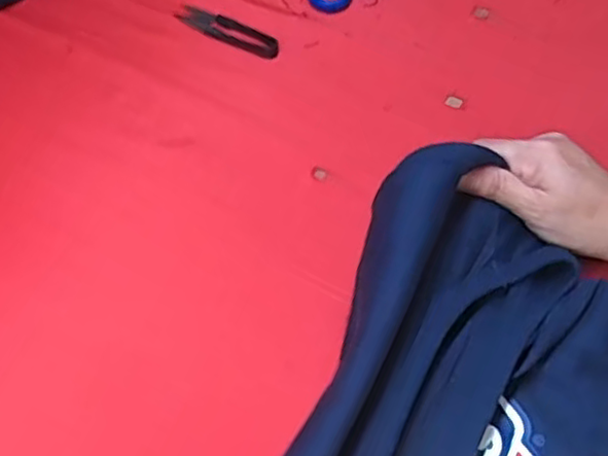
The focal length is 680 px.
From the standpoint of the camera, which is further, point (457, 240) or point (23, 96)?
point (23, 96)

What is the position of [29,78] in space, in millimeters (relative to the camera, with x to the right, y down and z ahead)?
(-226, -122, 546)

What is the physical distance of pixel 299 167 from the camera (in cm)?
49.3

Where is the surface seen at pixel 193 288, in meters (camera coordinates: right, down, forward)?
(-0.073, 0.040, 0.439)

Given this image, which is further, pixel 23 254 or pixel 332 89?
pixel 332 89

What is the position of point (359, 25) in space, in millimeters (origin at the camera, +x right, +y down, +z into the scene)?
(45, -166, 565)

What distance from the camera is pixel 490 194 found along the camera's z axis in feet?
1.388

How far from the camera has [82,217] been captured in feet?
1.569

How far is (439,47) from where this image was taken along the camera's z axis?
1.807 feet

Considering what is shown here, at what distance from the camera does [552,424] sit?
0.392m

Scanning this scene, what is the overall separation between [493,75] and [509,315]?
21.6 centimetres

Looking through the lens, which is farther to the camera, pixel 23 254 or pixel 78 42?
pixel 78 42

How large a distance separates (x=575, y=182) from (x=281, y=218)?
0.606 ft

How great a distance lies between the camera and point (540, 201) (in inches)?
16.20

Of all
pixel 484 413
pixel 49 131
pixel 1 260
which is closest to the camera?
pixel 484 413

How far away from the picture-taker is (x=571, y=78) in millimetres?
536

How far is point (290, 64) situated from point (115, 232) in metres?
0.199

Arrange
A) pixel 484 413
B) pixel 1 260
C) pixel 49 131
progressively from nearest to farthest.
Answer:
pixel 484 413 < pixel 1 260 < pixel 49 131

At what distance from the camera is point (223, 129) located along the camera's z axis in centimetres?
51.6

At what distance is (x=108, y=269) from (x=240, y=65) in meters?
0.203

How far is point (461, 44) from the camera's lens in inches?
21.74

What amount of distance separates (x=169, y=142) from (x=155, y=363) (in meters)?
0.181

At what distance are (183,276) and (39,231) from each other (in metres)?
0.116
